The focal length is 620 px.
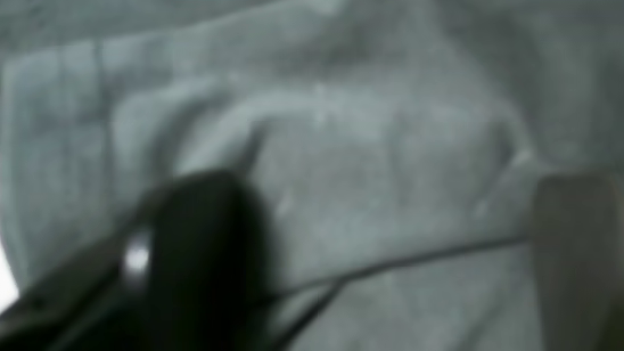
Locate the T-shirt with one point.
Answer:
(403, 81)

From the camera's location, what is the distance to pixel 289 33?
0.411 ft

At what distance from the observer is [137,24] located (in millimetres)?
132

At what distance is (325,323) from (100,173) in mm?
50

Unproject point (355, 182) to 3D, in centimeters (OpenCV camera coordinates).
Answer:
(0.8, 0.2, 11.3)

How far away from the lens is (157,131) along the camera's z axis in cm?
12.2

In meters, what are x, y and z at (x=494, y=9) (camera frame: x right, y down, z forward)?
(0.036, -0.032, 0.121)

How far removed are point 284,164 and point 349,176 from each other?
12 mm

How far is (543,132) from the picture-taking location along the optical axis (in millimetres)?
113

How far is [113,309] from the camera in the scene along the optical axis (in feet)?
0.259

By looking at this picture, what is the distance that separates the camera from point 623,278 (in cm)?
6.9

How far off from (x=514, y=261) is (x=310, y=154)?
42 mm

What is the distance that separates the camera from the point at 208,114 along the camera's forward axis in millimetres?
123

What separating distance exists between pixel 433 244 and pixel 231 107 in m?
0.046

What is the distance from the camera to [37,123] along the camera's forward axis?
12.5 centimetres
